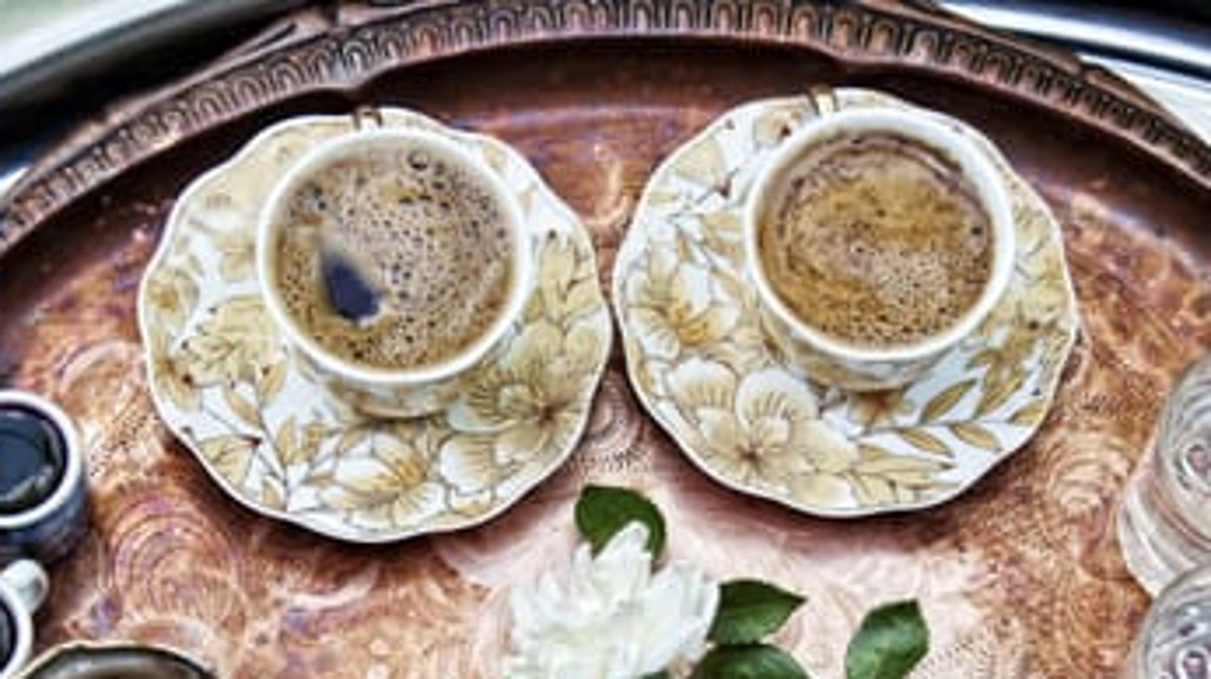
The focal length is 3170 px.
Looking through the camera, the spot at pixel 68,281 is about 792 mm away.
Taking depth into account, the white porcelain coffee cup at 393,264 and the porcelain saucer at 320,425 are 44 mm apart.
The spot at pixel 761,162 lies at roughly 791 mm from the camera.
